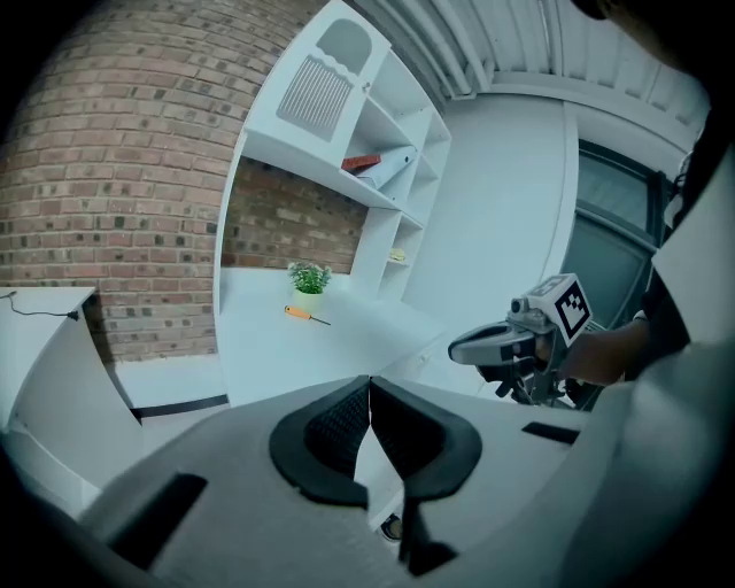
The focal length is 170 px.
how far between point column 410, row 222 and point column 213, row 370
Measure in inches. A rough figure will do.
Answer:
54 in
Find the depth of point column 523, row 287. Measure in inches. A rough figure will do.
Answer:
35 in
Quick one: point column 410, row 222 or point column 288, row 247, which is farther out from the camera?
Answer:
point column 410, row 222
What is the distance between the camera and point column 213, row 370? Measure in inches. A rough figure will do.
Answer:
27 in
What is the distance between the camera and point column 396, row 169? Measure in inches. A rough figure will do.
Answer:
27 in
